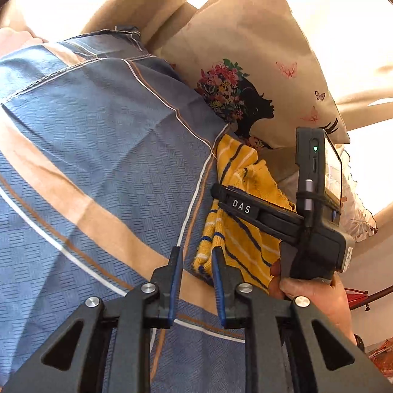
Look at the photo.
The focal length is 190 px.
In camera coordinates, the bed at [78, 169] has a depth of 125 millimeters.
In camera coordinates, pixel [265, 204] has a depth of 148 millimeters.
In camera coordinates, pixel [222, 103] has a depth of 335 millimeters.
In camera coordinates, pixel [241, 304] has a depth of 69 millimeters.
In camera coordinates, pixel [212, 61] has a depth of 269 millimeters.
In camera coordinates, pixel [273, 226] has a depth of 142 millimeters.
